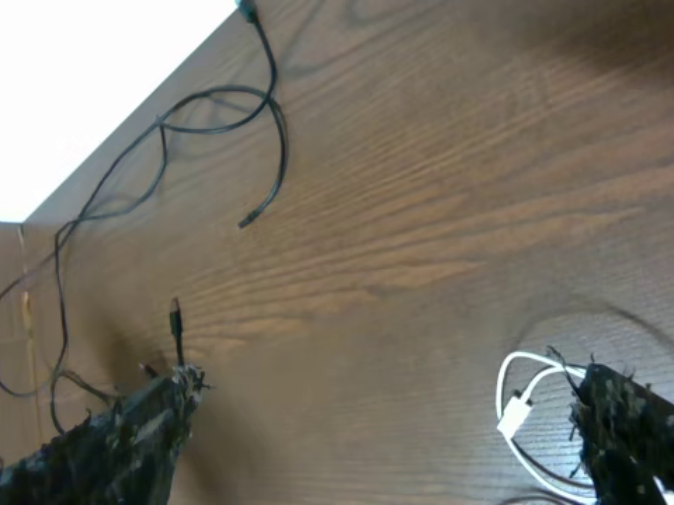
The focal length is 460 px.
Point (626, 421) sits 8cm from the camera.
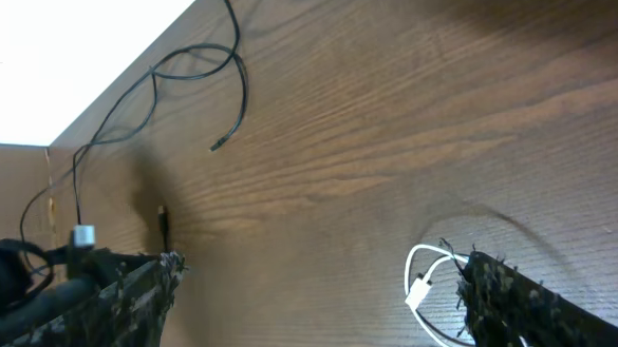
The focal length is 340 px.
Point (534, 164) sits 26cm from the camera.
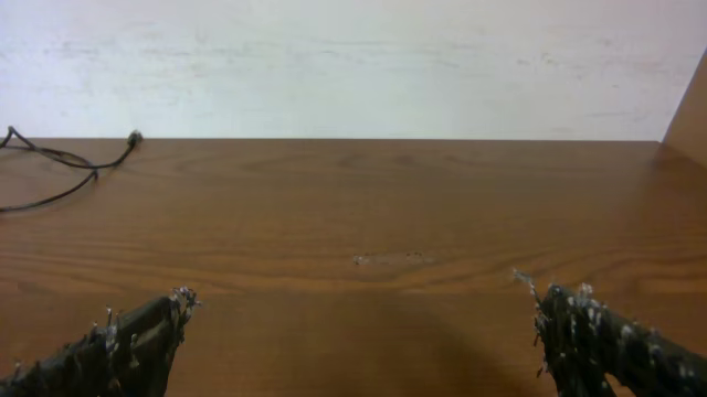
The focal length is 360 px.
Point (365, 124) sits 60cm from the camera.
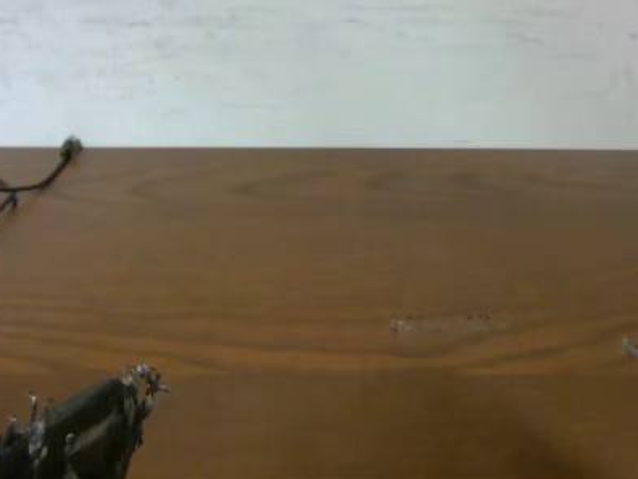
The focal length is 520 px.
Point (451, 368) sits 32cm from the camera.
